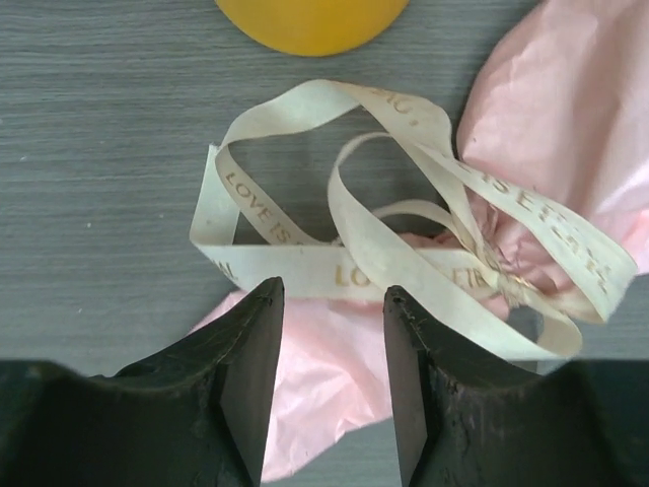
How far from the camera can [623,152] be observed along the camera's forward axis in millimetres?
175

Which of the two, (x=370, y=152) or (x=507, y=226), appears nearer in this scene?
(x=507, y=226)

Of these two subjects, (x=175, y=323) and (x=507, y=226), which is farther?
(x=175, y=323)

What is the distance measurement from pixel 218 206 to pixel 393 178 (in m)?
0.106

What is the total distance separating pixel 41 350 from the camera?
10.91 inches

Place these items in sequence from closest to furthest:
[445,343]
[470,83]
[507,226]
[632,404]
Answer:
1. [632,404]
2. [445,343]
3. [507,226]
4. [470,83]

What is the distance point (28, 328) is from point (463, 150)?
279mm

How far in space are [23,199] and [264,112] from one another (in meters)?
0.155

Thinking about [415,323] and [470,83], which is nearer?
[415,323]

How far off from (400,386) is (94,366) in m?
0.243

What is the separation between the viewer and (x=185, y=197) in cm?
26.5

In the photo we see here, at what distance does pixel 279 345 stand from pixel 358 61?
0.601 feet

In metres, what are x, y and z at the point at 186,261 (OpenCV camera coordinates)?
(-0.084, 0.011, 0.269)

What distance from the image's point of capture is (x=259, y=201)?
0.834 feet

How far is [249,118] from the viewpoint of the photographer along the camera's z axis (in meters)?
0.251

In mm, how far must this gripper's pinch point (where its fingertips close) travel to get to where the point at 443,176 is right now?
79

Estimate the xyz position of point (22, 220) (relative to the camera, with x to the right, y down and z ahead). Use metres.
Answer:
(-0.182, -0.014, 0.269)

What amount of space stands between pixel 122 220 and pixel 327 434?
175mm

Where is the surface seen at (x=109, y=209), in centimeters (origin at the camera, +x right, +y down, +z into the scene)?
(-12.9, -2.0, 26.7)

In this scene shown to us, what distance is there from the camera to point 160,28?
0.839 feet

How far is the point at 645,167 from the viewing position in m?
0.172

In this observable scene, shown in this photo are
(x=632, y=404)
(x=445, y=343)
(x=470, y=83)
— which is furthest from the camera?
(x=470, y=83)

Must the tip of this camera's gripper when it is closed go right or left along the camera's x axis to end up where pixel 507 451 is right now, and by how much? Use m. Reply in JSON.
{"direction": "right", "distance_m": 0.017}

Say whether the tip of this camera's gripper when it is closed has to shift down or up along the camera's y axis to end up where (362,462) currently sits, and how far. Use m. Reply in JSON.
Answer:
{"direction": "down", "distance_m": 0.122}

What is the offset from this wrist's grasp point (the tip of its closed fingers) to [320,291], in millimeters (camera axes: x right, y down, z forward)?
(-4, 5, 56)

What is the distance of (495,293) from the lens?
20.8 centimetres

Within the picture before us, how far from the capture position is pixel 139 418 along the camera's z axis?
4.8 centimetres
